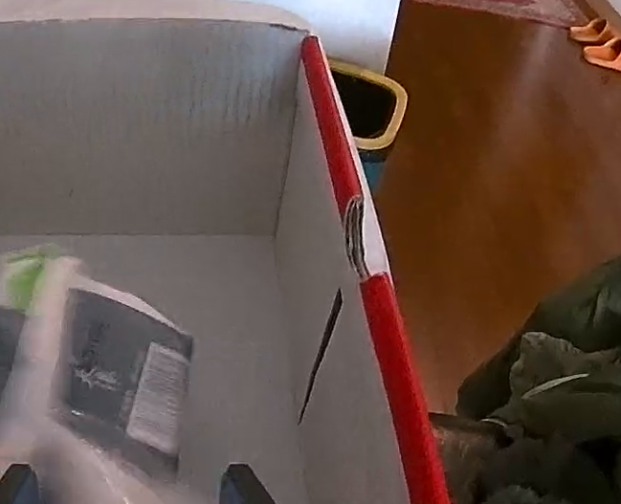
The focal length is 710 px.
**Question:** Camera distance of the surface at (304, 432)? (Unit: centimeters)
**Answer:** about 25.3 centimeters

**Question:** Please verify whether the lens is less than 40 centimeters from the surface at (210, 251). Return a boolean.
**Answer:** true

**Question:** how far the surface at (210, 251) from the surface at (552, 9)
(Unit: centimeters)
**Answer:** about 252.2 centimeters

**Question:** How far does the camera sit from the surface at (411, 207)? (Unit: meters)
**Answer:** about 1.563 meters

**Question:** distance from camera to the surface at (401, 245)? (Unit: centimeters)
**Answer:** about 147.4 centimeters

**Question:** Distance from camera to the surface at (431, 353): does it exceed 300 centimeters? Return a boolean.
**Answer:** false

